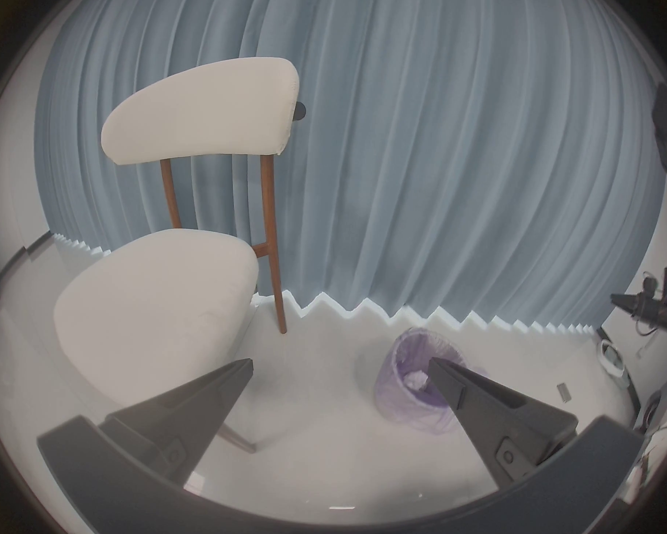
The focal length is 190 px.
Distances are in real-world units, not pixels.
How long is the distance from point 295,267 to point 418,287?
51.8cm

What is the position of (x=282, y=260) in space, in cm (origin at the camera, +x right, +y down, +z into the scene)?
(-20.9, -2.7, 75.5)

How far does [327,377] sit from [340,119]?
80.1cm

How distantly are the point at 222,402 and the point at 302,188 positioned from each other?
1.806 ft

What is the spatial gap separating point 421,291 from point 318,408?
0.60m

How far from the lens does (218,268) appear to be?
300mm

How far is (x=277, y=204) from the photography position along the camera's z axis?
618 mm

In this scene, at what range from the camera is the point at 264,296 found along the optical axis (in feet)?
2.74

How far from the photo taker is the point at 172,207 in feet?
1.37

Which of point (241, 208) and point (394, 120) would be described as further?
point (241, 208)

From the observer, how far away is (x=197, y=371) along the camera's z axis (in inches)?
6.36

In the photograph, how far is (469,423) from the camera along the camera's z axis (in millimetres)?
51

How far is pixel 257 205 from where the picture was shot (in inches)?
22.88

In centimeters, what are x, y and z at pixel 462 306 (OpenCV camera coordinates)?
(59.7, 18.3, 75.3)

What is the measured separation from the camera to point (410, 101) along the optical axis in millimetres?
396

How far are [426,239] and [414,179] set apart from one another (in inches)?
7.83

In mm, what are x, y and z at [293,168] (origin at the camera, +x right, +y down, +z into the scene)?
(-127, -315, 558)

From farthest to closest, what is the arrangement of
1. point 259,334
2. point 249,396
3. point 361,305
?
point 361,305, point 259,334, point 249,396

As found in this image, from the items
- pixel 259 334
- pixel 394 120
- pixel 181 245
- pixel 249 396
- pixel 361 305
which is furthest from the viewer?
pixel 361 305

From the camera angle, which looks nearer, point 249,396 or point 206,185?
point 249,396

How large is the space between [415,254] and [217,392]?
0.66 m

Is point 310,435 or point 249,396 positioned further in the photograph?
point 249,396

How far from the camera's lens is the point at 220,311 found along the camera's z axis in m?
0.23
